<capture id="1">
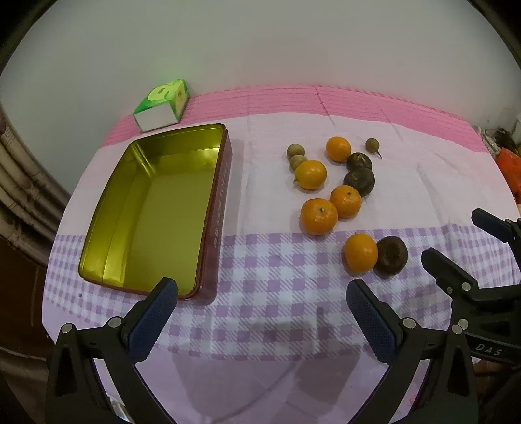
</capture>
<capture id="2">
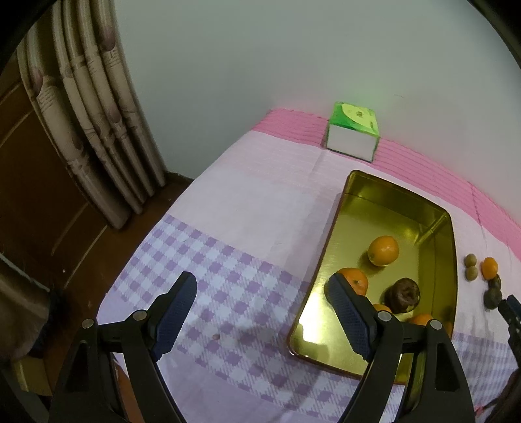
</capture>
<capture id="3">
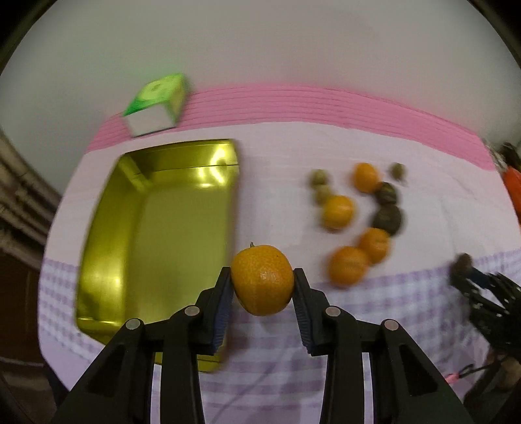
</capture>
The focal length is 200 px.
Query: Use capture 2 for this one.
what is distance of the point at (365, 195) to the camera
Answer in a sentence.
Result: The camera is 26.5 cm from the point at (365, 195).
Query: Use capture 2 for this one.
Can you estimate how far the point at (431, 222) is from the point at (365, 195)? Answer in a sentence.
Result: It's about 12.3 cm.
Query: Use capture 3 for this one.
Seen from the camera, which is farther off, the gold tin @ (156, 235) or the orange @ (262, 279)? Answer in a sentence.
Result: The gold tin lies farther out.
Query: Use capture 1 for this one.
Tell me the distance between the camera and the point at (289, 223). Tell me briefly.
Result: Estimated at 22.8 cm.
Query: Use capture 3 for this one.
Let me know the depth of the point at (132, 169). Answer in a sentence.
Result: That's 24.1 cm.
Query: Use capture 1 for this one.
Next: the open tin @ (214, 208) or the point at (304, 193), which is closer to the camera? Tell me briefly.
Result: the open tin @ (214, 208)
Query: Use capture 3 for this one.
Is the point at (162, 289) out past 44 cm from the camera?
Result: No.
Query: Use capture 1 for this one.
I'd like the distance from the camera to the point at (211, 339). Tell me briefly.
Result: 17.1 cm from the camera.
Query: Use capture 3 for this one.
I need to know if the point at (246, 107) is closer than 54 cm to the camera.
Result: Yes.
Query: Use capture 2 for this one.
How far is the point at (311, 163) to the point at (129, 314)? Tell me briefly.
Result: Somewhere around 35.3 cm.
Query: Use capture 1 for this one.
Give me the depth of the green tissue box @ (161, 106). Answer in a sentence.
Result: The depth is 31.8 cm.
